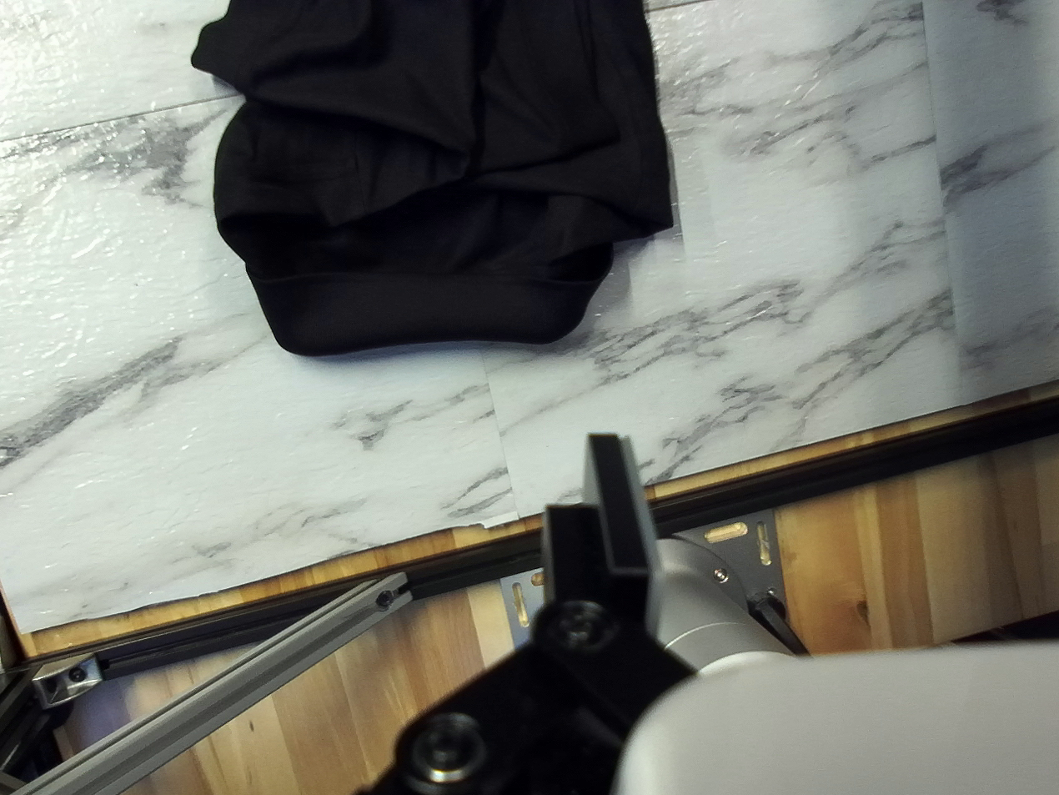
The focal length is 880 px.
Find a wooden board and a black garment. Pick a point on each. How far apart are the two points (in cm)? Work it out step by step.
Wooden board: pixel (931, 555), depth ~ 61.1 cm
Black garment: pixel (442, 151), depth ~ 48.0 cm
Difference in the image plane ~ 40.5 cm
Depth difference = 61.1 - 48.0 = 13.1 cm
Straight-line distance = sqrt(difference in the image plane**2 + depth difference**2) = sqrt(40.5**2 + 13.1**2) = 42.6 cm
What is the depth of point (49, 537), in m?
0.512
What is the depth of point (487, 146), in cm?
48.0
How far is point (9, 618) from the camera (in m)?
0.523
